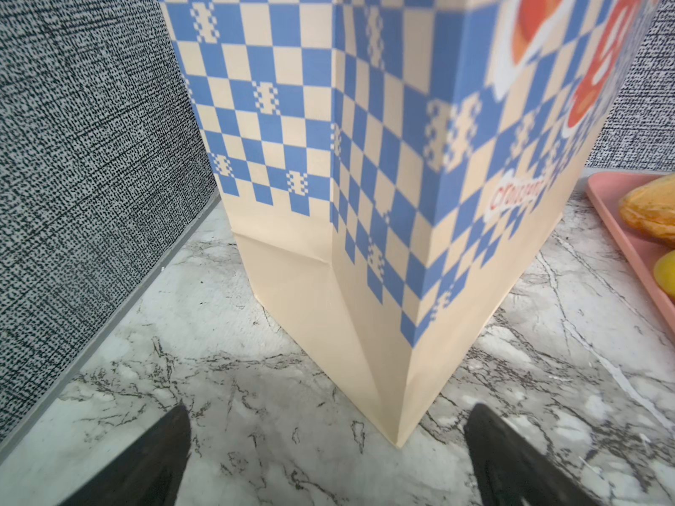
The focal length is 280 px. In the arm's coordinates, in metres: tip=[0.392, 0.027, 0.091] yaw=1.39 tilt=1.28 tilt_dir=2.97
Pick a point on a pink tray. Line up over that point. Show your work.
Pink tray: at (607, 185)
Going straight down, the gripper lands at: (329, 478)
Gap right in the picture ≈ 0.302 m
Gap up in the picture ≈ 0.228 m
Picture right, in the arm's axes = (cos(yaw), sin(yaw)) = (cos(1.39), sin(1.39)) = (0.180, 0.984)
Picture up, in the arm's axes = (-sin(yaw), cos(yaw)) = (-0.984, 0.180)
Move = gap right × picture right + gap up × picture up = 0.302 × (0.180, 0.984) + 0.228 × (-0.984, 0.180) = (-0.170, 0.338) m
Target = tip + move = (0.392, 0.027) + (-0.170, 0.338) = (0.222, 0.365) m
Distance to move = √((-0.170)² + 0.338²) = 0.378 m
Lined up to begin with (within 0.02 m)? 0.378 ≥ 0.02, so no
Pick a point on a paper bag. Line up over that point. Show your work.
Paper bag: at (379, 148)
Going straight down, the gripper lands at: (329, 478)
Gap right in the picture ≈ 0.022 m
Gap up in the picture ≈ 0.047 m
Picture right, in the arm's axes = (cos(yaw), sin(yaw)) = (cos(1.39), sin(1.39)) = (0.180, 0.984)
Picture up, in the arm's axes = (-sin(yaw), cos(yaw)) = (-0.984, 0.180)
Move = gap right × picture right + gap up × picture up = 0.022 × (0.180, 0.984) + 0.047 × (-0.984, 0.180) = (-0.042, 0.030) m
Target = tip + move = (0.392, 0.027) + (-0.042, 0.030) = (0.350, 0.057) m
Distance to move = √((-0.042)² + 0.030²) = 0.052 m
Lined up to begin with (within 0.02 m)? 0.052 ≥ 0.02, so no
